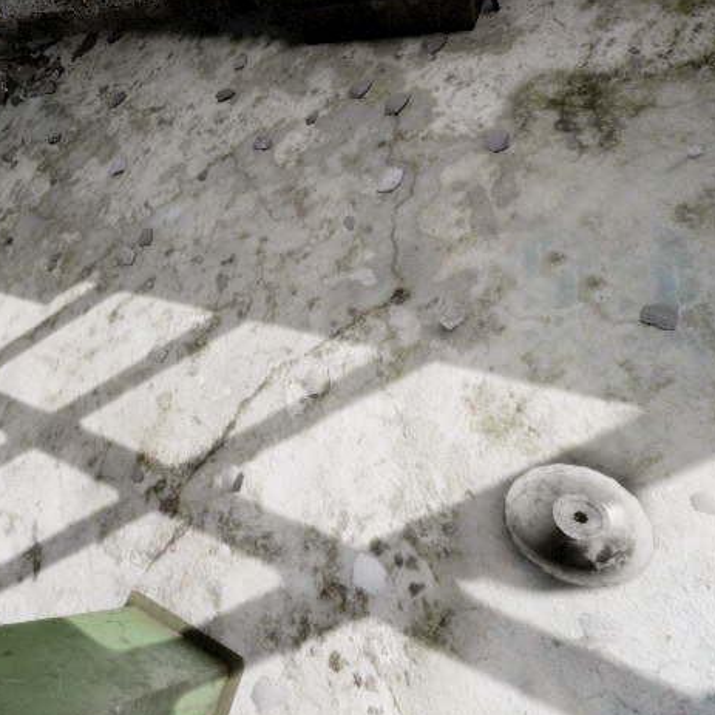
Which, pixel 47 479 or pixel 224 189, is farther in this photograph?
pixel 224 189

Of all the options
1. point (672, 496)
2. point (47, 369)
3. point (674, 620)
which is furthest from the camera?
point (47, 369)

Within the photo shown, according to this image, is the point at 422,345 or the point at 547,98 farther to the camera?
the point at 547,98

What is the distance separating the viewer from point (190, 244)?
378 centimetres

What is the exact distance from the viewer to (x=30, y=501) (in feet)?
11.3

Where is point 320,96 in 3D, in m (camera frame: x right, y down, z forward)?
(-0.30, -2.09, 3.85)

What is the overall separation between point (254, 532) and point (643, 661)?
6.24 feet

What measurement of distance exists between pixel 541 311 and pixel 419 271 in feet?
2.45

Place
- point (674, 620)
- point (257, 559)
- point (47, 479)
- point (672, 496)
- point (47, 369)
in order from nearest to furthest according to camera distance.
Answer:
point (674, 620), point (672, 496), point (257, 559), point (47, 479), point (47, 369)

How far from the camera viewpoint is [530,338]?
8.84 ft

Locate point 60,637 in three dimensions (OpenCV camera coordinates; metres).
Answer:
(-1.37, 1.29, 2.25)

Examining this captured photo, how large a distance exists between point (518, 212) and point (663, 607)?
2079 mm

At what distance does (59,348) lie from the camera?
388cm

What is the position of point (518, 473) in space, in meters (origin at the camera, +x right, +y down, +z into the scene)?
(0.78, 0.56, 2.50)

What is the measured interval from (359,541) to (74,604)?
6.30ft

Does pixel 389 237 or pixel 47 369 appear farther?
pixel 47 369

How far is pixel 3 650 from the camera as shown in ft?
6.49

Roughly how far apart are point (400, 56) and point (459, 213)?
1.56m

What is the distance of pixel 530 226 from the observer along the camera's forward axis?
114 inches

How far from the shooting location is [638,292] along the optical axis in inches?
102

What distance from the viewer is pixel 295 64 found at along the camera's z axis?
409 centimetres

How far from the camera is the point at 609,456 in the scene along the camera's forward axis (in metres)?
2.40

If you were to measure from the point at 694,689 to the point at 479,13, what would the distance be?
4.11 meters
